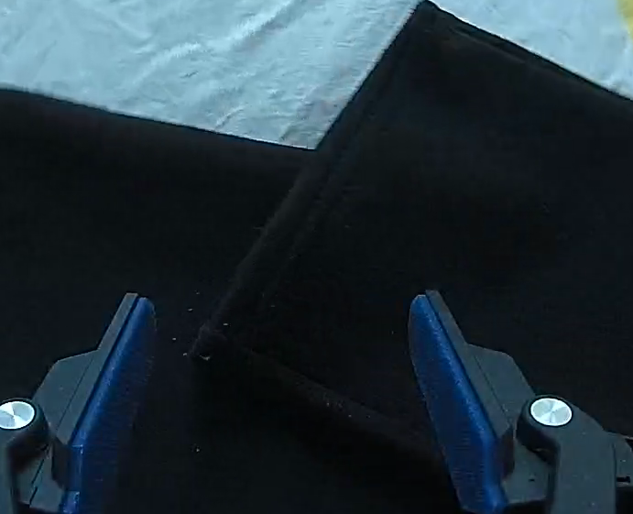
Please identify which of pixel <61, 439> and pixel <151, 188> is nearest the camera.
Pixel <61, 439>.
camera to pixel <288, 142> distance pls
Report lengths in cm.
18.3 cm.
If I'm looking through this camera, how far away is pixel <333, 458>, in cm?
15.2 cm.
